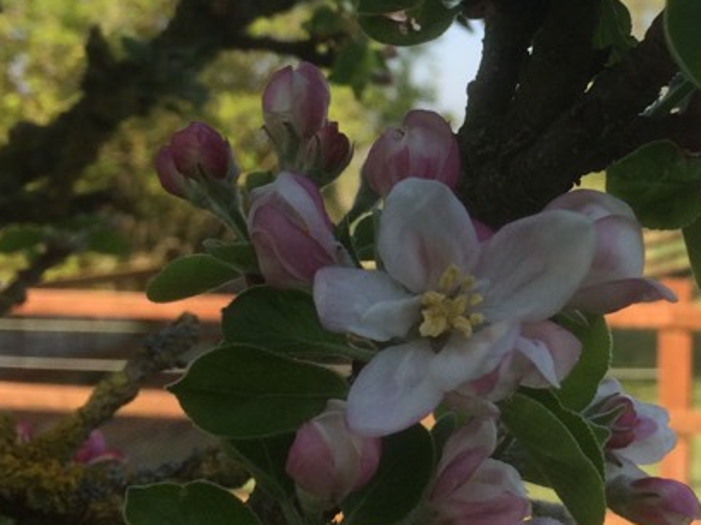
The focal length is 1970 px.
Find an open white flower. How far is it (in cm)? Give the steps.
Pixel: (445, 299)
Edge pixels: (349, 395), (572, 213)
Span in pixels = sqrt((572 - 349)^2 + (395 - 213)^2) = 288 px
Real span: about 4.3 cm
Depth = focal length * real span / span in pixels = 1970 * 4.3 / 288 = 29.4 cm
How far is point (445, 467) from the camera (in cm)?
31.6
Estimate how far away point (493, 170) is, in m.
0.329
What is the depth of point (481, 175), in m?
0.330
